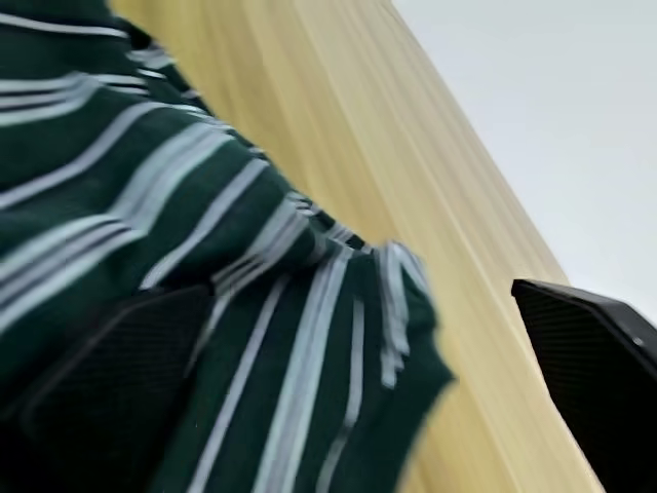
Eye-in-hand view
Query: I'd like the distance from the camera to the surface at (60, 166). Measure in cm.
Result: Somewhere near 10.3 centimeters.
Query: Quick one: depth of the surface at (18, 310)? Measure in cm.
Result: Somewhere near 7.6 centimeters.
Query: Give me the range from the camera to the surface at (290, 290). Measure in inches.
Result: The depth is 5.4 inches.
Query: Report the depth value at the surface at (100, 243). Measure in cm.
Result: Roughly 9.6 centimeters.
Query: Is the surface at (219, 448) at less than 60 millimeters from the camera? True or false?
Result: False
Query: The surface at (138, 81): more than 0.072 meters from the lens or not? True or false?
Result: True
